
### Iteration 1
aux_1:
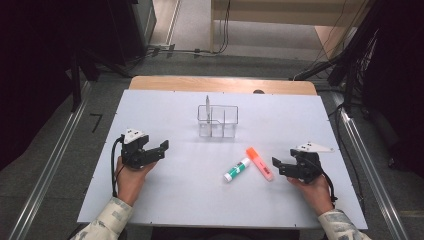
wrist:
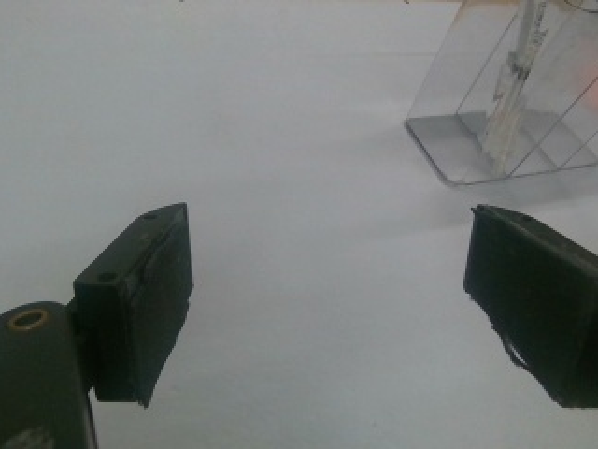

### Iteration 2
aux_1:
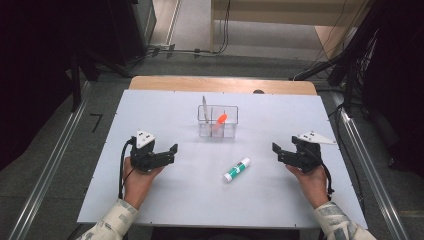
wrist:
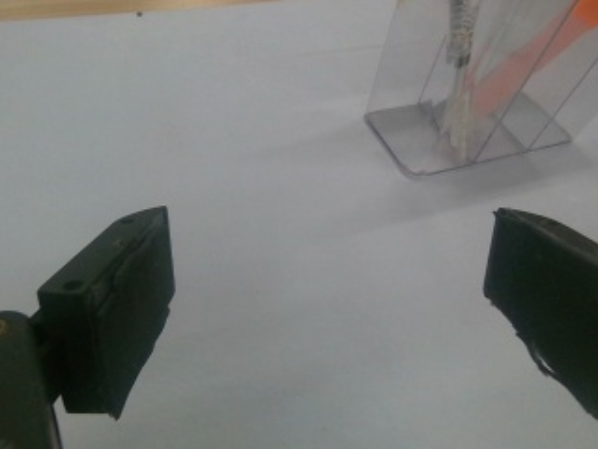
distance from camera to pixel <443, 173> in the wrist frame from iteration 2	23.1 cm.
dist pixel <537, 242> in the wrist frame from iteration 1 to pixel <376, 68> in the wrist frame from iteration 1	24.0 cm.
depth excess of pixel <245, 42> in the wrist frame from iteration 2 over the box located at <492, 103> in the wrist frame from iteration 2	9.4 cm.
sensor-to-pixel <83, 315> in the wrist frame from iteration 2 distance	6.4 cm.
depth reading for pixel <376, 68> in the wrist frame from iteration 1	29.1 cm.
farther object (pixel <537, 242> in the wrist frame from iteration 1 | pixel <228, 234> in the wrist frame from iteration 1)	Pixel <228, 234> in the wrist frame from iteration 1.
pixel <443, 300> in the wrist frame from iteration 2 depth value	18.1 cm.
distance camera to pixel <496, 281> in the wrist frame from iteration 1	9.2 cm.
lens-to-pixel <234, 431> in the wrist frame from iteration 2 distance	13.9 cm.
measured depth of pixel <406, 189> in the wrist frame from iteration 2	22.0 cm.
